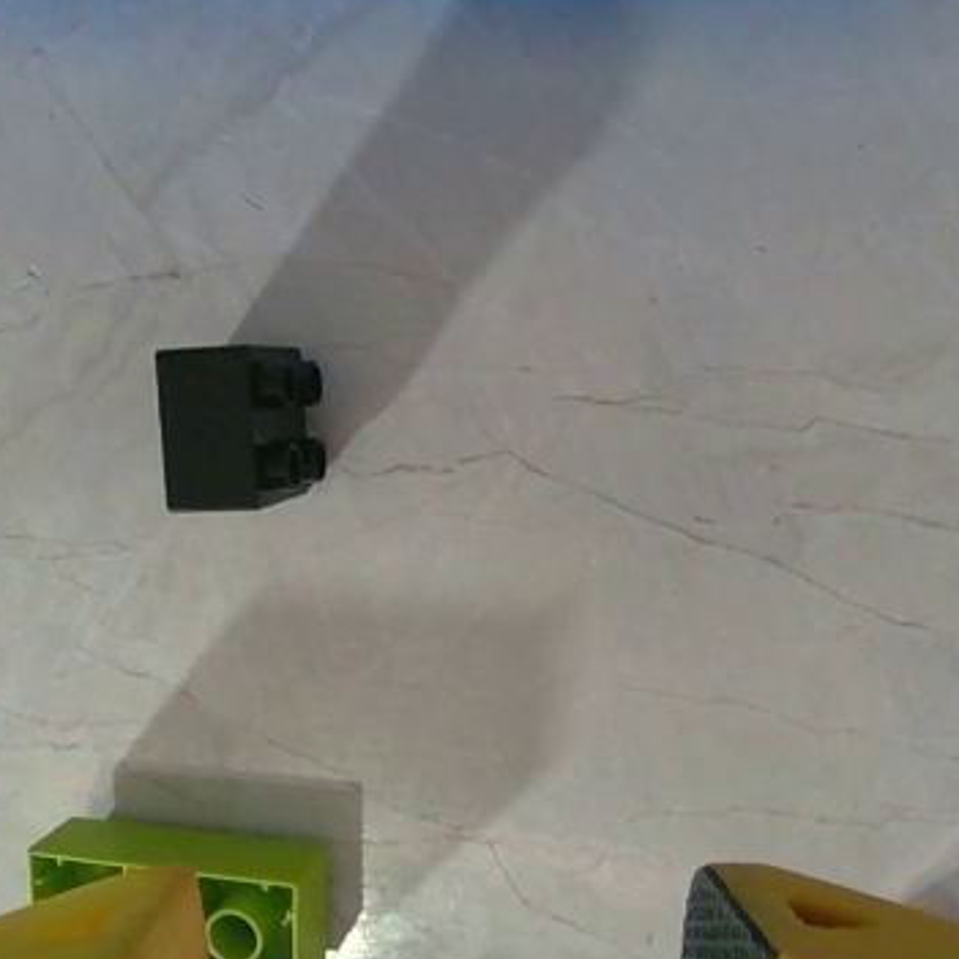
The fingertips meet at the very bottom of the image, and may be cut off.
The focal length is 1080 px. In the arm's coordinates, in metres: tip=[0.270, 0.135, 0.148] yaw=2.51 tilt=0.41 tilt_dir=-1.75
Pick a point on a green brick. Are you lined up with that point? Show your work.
Green brick: pixel (263, 886)
Going straight down, the gripper lands at: (566, 625)
Error right in the image ≈ -0.063 m
Error up in the image ≈ -0.053 m
Image right, in the arm's axes = (cos(yaw), sin(yaw)) = (cos(2.51), sin(2.51)) = (-0.807, 0.590)
Image up, in the arm's axes = (-sin(yaw), cos(yaw)) = (-0.590, -0.807)
Move = error right × image right + error up × image up = -0.063 × (-0.807, 0.590) + (-0.053) × (-0.590, -0.807) = (0.082, 0.006) m
Goal = tip + move = (0.270, 0.135) + (0.082, 0.006) = (0.352, 0.141) m
Distance to move = √(0.082² + 0.006²) = 0.082 m
Lined up (within 0.02 m)? 0.082 ≥ 0.02, so no
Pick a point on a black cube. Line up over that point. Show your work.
Black cube: pixel (233, 405)
Going straight down, the gripper lands at: (566, 625)
Error right in the image ≈ -0.061 m
Error up in the image ≈ 0.047 m
Image right, in the arm's axes = (cos(yaw), sin(yaw)) = (cos(2.51), sin(2.51)) = (-0.807, 0.590)
Image up, in the arm's axes = (-sin(yaw), cos(yaw)) = (-0.590, -0.807)
Move = error right × image right + error up × image up = -0.061 × (-0.807, 0.590) + 0.047 × (-0.590, -0.807) = (0.021, -0.074) m
Goal = tip + move = (0.270, 0.135) + (0.021, -0.074) = (0.291, 0.061) m
Distance to move = √(0.021² + (-0.074)²) = 0.077 m
Already lined up (within 0.02 m)? 0.077 ≥ 0.02, so no
